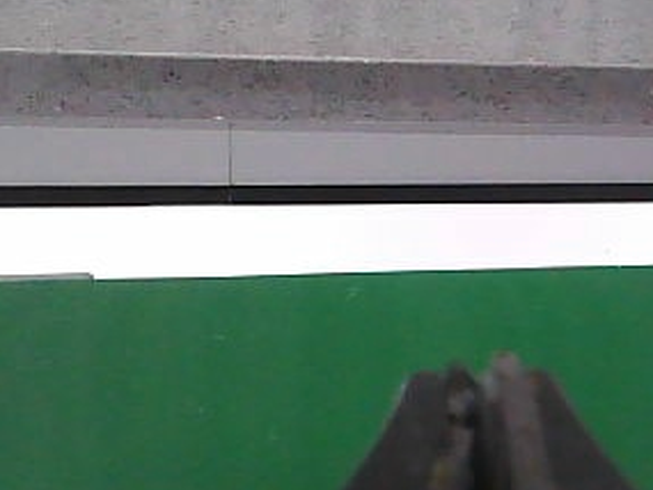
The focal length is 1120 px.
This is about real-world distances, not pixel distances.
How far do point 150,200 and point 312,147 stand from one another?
0.100 metres

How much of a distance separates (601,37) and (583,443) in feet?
1.983

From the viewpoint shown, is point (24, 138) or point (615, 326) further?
point (24, 138)

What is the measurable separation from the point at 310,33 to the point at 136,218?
0.145 metres

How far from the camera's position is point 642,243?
2.113 ft

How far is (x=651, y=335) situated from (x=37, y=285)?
0.832 ft

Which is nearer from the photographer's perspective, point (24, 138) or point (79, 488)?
point (79, 488)

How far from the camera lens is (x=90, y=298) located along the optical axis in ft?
1.562

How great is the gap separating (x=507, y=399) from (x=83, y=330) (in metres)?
0.370

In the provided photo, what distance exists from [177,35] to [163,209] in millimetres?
100

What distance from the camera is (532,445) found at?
9.7 cm

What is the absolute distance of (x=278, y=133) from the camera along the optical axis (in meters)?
0.660

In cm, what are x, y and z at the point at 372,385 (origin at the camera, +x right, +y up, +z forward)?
(1.8, -5.3, 43.1)

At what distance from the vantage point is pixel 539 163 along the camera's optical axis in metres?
0.680

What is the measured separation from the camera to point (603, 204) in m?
0.682

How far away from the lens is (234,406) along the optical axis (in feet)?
1.380

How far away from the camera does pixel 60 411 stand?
41.9 centimetres

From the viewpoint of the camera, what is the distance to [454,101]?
642 mm

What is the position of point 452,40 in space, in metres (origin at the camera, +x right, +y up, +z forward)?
(0.074, 0.121, 0.654)

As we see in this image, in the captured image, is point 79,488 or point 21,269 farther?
point 21,269

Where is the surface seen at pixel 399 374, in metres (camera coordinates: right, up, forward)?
(0.028, -0.050, 0.436)

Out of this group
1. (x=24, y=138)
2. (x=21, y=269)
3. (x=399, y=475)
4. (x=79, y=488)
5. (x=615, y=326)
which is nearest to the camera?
(x=399, y=475)

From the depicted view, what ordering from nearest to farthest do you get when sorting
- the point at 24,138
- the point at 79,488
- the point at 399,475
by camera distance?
the point at 399,475, the point at 79,488, the point at 24,138
